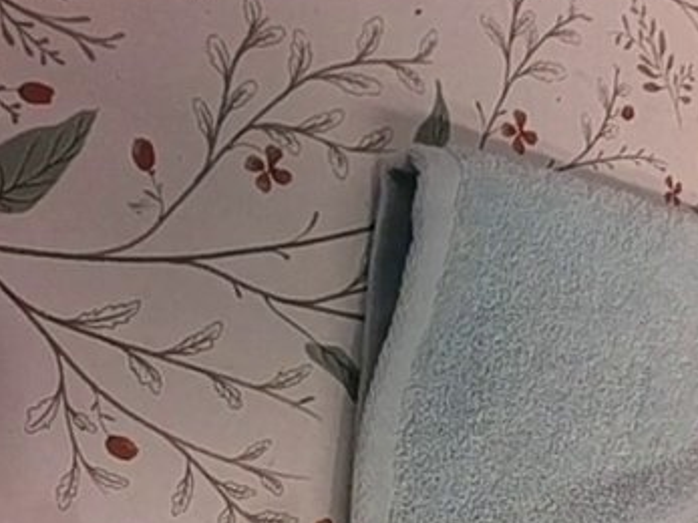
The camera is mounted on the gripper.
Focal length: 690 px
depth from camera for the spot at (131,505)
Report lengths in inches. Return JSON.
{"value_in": 6.2}

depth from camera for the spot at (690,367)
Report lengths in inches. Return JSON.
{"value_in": 9.5}

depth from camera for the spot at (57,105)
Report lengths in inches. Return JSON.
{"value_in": 6.0}

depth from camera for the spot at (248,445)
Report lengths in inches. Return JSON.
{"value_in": 6.8}

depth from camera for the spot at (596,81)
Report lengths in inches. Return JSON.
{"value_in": 9.2}

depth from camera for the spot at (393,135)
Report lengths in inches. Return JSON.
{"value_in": 7.6}

